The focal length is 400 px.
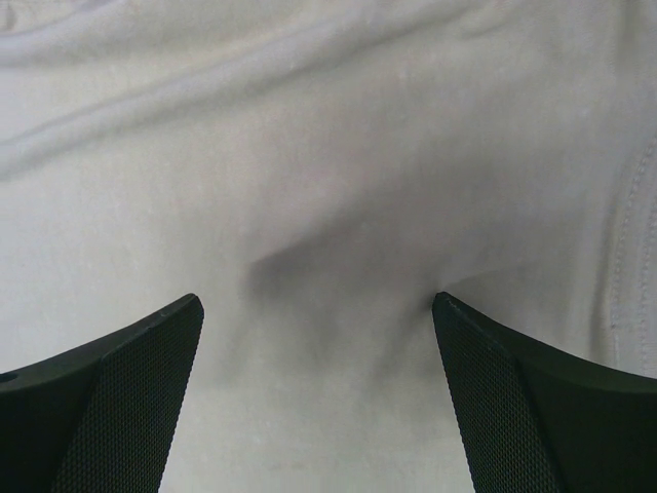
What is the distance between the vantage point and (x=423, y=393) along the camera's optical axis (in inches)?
6.48

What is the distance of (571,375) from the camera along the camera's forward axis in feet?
0.243

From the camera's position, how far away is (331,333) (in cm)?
16.9

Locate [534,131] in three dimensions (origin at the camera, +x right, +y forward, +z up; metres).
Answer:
(0.067, 0.131, 0.038)

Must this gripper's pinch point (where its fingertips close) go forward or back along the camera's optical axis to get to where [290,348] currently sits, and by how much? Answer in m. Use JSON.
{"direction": "forward", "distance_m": 0.027}

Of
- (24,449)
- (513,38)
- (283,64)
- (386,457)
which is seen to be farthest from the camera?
(386,457)

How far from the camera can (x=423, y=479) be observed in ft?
0.573

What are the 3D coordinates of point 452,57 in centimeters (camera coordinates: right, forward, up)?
(4.0, 13.3, 6.3)

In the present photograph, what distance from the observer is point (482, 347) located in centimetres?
10.1

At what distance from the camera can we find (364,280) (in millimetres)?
160

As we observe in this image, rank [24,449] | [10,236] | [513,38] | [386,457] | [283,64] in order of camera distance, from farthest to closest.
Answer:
[10,236], [386,457], [283,64], [513,38], [24,449]

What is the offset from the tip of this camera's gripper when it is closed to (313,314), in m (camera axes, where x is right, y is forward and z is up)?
(-0.001, 0.020, -0.008)

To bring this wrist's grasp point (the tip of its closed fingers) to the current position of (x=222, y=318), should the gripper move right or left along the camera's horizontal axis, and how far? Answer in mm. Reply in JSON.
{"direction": "left", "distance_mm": 43}

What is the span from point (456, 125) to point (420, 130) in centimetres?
1.2

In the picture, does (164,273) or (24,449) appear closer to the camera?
(24,449)

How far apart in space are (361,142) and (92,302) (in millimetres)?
156

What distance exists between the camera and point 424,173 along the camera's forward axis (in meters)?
0.144

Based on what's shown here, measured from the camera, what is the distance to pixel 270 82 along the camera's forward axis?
151 millimetres

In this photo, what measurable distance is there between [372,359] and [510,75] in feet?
0.382

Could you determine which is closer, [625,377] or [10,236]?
[625,377]

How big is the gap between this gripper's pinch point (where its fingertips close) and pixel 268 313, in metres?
0.035

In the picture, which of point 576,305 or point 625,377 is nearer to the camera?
point 625,377

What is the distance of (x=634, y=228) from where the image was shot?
5.13 inches

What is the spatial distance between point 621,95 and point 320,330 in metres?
0.133

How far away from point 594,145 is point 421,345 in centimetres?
9.2

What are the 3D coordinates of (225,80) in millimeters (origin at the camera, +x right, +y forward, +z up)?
(-41, 155, 65)

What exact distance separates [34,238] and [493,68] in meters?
0.222
